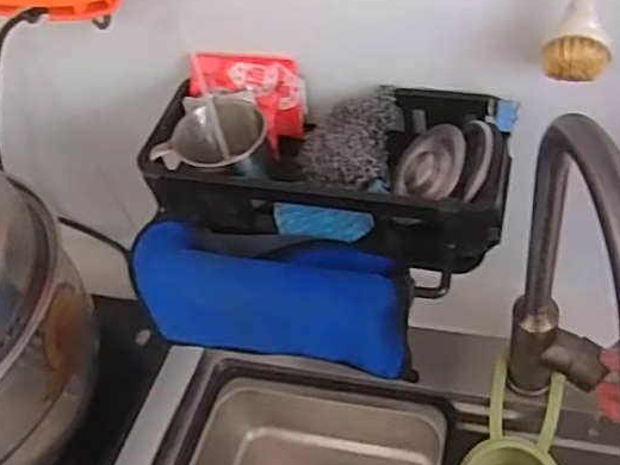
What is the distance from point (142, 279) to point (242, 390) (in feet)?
0.793

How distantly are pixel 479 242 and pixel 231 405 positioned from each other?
355 mm

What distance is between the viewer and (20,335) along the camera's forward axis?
1.835ft

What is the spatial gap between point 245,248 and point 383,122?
0.148 m

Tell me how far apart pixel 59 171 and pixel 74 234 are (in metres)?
0.073

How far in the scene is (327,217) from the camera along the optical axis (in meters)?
0.558

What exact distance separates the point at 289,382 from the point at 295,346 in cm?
18.1

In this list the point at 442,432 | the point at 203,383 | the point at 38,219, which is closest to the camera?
the point at 38,219

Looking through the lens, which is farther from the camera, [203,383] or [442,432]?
[203,383]

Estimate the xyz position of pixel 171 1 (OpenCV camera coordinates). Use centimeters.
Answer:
(-10.6, -18.1, 55.5)

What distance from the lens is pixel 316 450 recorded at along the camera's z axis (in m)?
0.777

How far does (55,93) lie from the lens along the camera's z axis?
75.7cm

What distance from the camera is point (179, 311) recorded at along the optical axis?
1.898 feet

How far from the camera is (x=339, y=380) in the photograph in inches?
29.21

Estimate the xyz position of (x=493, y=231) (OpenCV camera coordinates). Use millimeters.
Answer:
(142, 0, 532)

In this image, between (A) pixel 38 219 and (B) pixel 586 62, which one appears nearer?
(B) pixel 586 62

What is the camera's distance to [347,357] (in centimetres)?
57.3

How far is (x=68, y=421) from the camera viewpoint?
2.169ft

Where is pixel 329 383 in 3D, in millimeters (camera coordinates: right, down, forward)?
(24, 152, 745)

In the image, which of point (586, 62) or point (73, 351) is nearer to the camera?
point (586, 62)

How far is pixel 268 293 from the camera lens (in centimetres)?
55.7

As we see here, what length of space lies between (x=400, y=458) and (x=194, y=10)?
48.9cm

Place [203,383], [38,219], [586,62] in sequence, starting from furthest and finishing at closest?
1. [203,383]
2. [38,219]
3. [586,62]
